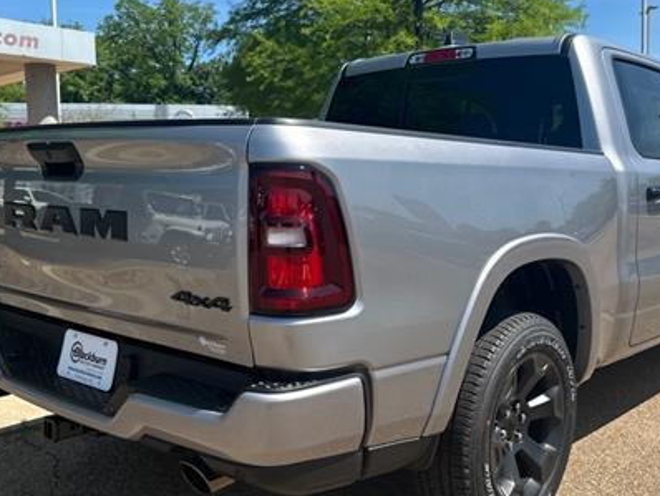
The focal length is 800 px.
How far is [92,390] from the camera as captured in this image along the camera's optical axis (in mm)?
2735

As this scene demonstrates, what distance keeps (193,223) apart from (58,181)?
2.52 feet

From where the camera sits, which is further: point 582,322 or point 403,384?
point 582,322

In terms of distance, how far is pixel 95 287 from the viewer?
2.72 meters

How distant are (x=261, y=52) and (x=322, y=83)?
1.67 meters

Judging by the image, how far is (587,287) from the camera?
326 centimetres

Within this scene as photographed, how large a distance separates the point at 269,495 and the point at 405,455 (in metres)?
1.16

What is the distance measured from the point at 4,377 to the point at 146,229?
3.33 ft

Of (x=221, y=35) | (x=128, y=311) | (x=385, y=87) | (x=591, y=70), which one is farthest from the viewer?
(x=221, y=35)

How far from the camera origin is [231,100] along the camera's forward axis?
19003 mm

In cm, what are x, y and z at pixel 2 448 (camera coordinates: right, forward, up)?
(-166, 414, -102)

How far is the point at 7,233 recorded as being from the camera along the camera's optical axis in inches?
125

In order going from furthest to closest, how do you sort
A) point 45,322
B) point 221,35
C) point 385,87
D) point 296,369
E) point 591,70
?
point 221,35
point 385,87
point 591,70
point 45,322
point 296,369

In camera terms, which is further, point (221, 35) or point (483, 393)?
point (221, 35)

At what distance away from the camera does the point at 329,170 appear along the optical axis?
2231mm

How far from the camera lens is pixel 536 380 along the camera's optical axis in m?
3.06

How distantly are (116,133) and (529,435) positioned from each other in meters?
1.92

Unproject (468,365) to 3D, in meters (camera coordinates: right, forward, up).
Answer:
(0.48, 2.73, -0.40)

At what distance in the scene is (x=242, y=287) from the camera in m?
2.23

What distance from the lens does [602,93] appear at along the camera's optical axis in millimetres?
3660

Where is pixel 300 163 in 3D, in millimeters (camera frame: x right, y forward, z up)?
(-79, 2208, 232)

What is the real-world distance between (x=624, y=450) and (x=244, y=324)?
2.46 meters

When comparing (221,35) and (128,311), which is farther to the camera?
(221,35)
